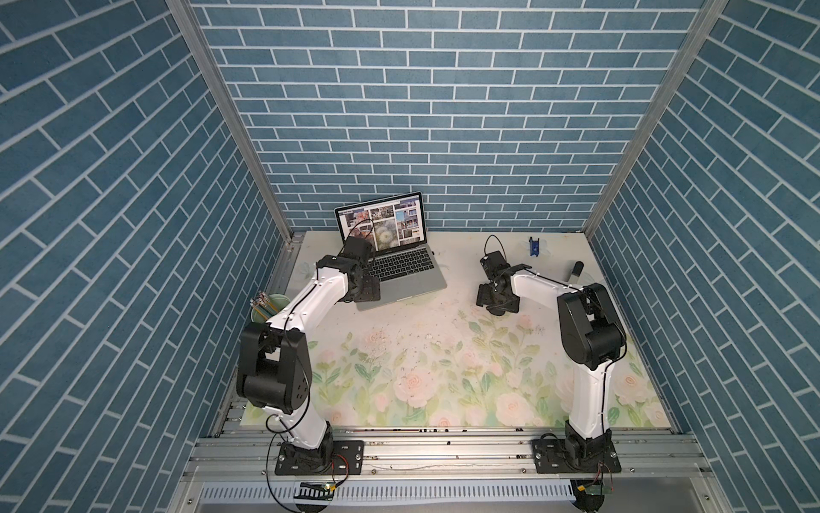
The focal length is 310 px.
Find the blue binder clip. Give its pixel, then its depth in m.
(534, 245), 1.174 m
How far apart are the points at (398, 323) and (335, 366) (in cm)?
21.9
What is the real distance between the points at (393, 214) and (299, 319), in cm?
65.0
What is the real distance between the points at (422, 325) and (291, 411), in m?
0.54
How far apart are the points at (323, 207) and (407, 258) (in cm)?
36.6
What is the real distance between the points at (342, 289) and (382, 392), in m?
0.38
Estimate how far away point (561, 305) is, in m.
0.56
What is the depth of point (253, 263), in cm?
102.7
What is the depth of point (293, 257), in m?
1.19
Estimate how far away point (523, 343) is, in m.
0.95
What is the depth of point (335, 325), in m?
0.98
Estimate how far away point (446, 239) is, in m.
1.22
